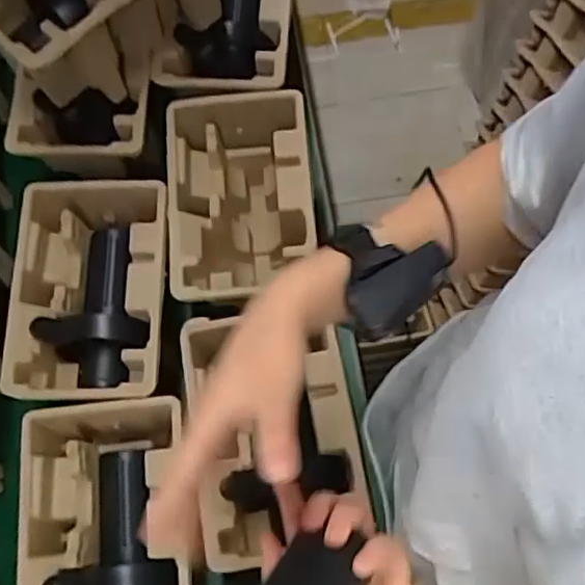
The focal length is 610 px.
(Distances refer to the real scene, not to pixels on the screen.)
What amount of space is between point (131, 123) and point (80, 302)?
0.645ft

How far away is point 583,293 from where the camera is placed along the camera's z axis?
237mm

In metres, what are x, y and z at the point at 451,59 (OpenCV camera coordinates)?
(0.434, -0.614, 1.730)

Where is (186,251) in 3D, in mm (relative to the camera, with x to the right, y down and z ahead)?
(-102, -35, 612)

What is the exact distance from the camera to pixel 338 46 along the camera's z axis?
1697mm

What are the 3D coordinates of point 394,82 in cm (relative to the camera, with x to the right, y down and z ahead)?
(27.3, -54.1, 169.1)

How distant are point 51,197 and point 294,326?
39.2 centimetres

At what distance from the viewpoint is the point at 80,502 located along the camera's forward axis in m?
0.55

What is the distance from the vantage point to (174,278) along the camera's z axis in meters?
0.60

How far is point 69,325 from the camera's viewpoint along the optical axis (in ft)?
1.96

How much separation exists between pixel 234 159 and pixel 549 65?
19.00 inches

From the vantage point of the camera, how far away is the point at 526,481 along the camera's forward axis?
0.25 metres

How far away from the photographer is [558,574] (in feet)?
0.77

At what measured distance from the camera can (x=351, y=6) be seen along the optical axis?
6.071 feet

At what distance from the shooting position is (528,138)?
1.297ft
